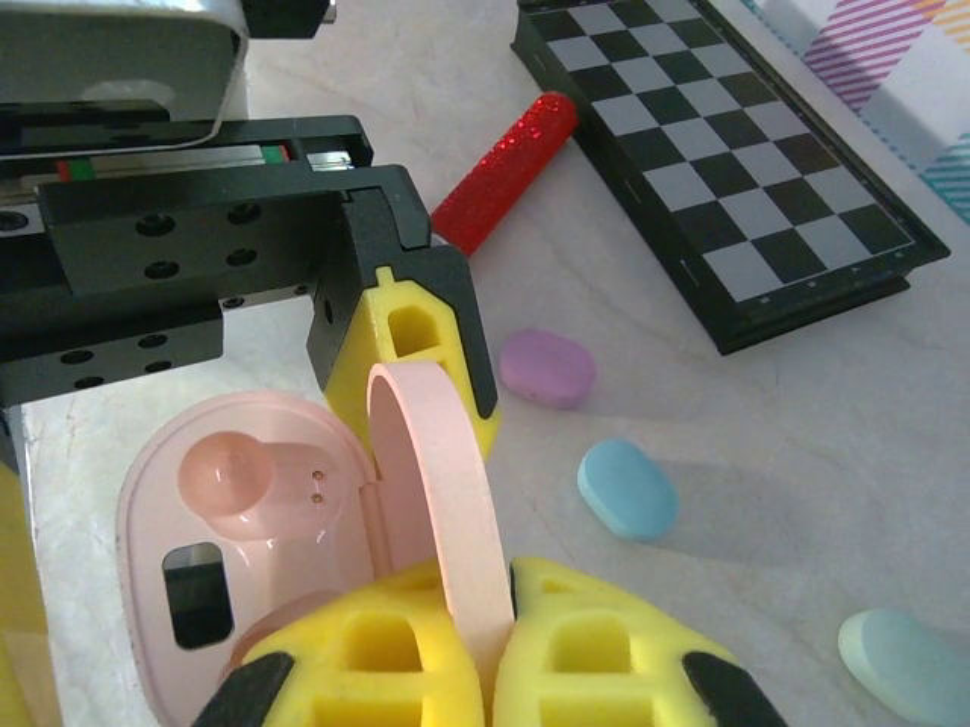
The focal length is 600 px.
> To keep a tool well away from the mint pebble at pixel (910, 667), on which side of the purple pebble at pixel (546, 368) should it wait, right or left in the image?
left
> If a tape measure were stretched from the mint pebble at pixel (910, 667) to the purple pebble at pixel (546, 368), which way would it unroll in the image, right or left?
left
